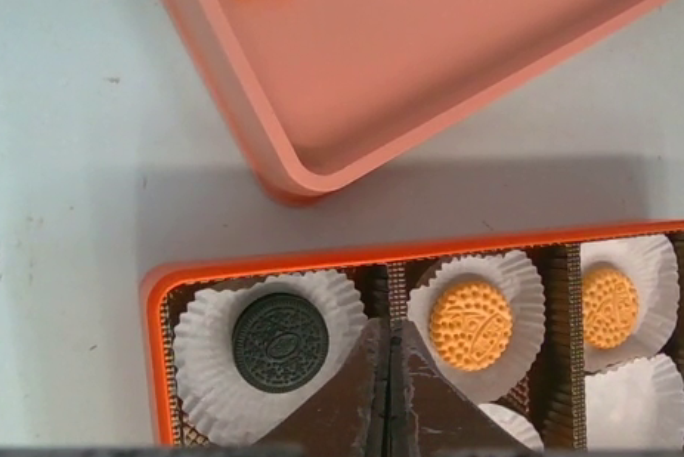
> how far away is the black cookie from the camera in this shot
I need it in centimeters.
29.6 centimeters
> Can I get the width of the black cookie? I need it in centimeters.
4.5 centimeters
